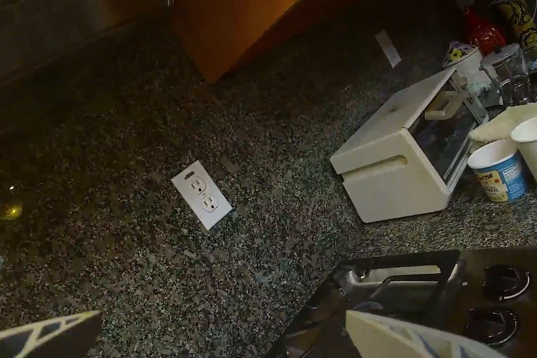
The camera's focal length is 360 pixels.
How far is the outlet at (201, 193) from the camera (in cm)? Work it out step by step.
Real size ≈ 11.1 cm
Edges: (184, 169), (219, 219)
Size in pixels = √((219 - 184)² + (219 - 169)²) = 61 px
Distance = focal length × real size / size in pixels = 360 × 11.1 / 61 = 65.5 cm
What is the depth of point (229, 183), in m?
0.682
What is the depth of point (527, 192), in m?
0.547
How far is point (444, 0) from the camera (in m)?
1.322
